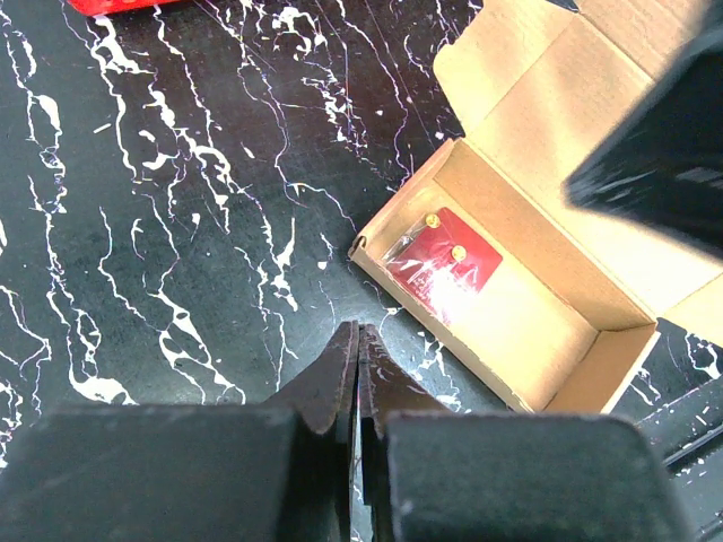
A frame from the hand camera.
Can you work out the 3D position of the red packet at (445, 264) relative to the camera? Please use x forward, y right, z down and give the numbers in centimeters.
[31.4, 5.9, -0.7]
